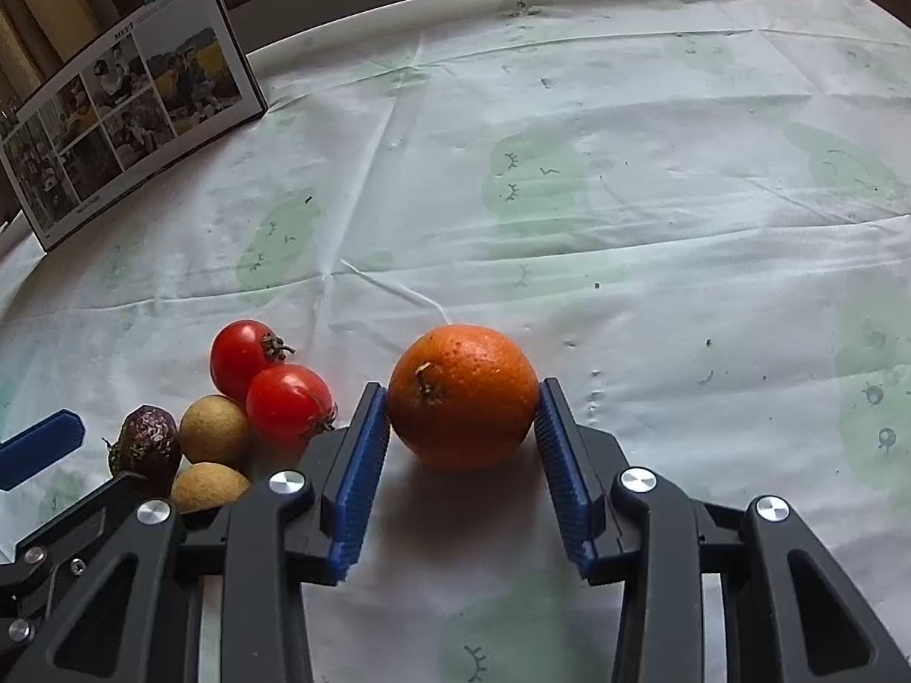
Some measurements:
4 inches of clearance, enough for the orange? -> yes
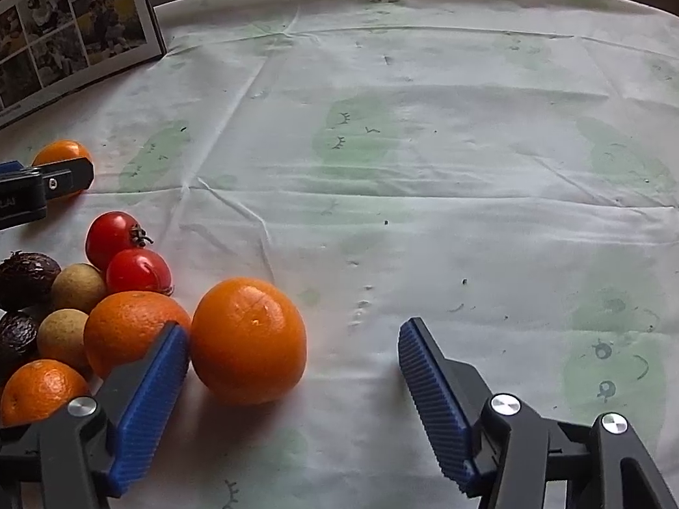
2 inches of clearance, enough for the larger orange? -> yes
